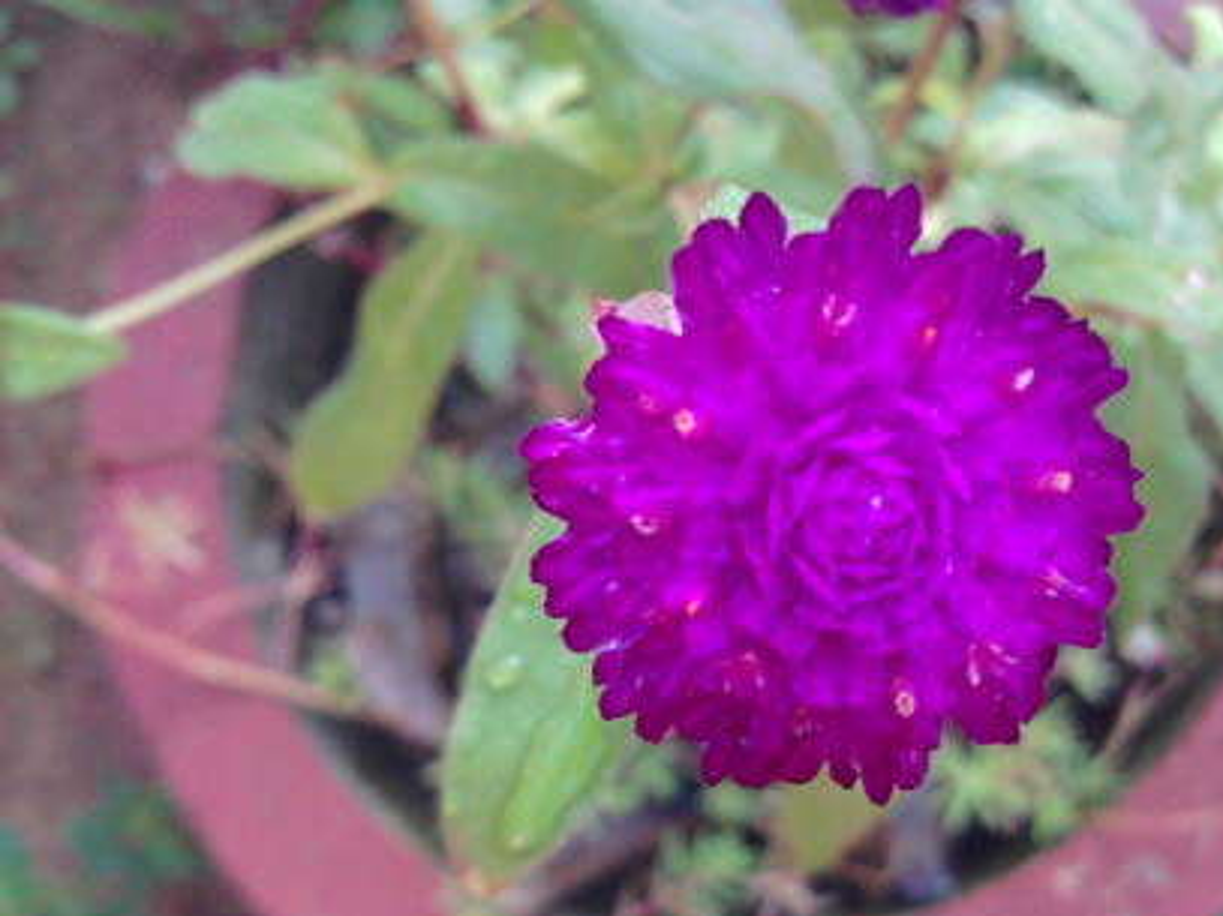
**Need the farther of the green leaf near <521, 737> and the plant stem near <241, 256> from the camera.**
the plant stem

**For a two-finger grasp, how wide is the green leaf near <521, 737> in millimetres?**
around 14 mm

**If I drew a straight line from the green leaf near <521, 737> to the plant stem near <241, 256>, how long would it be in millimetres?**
around 84 mm

